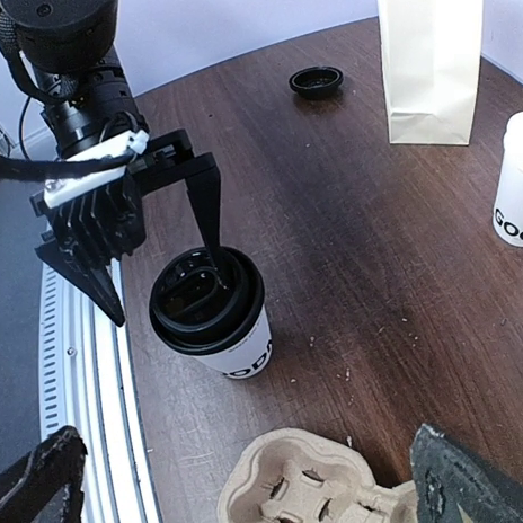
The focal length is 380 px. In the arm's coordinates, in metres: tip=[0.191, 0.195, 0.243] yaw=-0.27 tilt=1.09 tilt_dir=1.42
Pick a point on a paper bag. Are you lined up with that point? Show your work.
Paper bag: pixel (430, 20)
Going straight down, the gripper lands at: (313, 485)
Gap right in the image ≈ 0.194 m
Gap up in the image ≈ 0.378 m
Image right, in the arm's axes = (cos(yaw), sin(yaw)) = (cos(-0.27), sin(-0.27)) = (0.964, -0.267)
Image up, in the arm's axes = (-sin(yaw), cos(yaw)) = (0.267, 0.964)
Move = gap right × image right + gap up × image up = 0.194 × (0.964, -0.267) + 0.378 × (0.267, 0.964) = (0.288, 0.313) m
New position = tip + move = (0.191, 0.195) + (0.288, 0.313) = (0.479, 0.508) m
Length of the move = √(0.288² + 0.313²) = 0.425 m
Lined up (within 0.02 m)? 0.425 ≥ 0.02, so no
